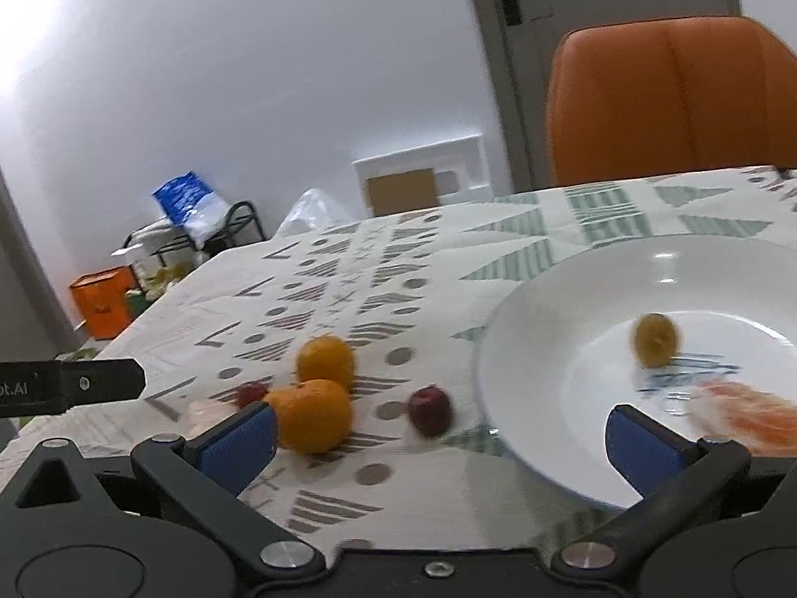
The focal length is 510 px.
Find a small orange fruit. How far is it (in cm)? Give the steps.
Position in the image: (327, 356)
Opposite edges: (296, 355), (354, 364)
Size in pixels = √((354 − 296)² + (364 − 355)²) = 59 px
True size ≈ 3.5 cm
Distance from the camera = focal length × true size / size in pixels = 510 × 3.5 / 59 = 30.3 cm
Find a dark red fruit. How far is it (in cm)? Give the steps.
Position in the image: (430, 405)
Opposite edges: (422, 388), (439, 435)
Size in pixels = √((439 − 422)² + (435 − 388)²) = 50 px
True size ≈ 2.6 cm
Distance from the camera = focal length × true size / size in pixels = 510 × 2.6 / 50 = 26.5 cm
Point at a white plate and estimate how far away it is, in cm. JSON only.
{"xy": [758, 312], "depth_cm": 25.1}
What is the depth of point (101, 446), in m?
0.299
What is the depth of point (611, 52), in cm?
67.7
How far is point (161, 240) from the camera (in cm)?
191.0
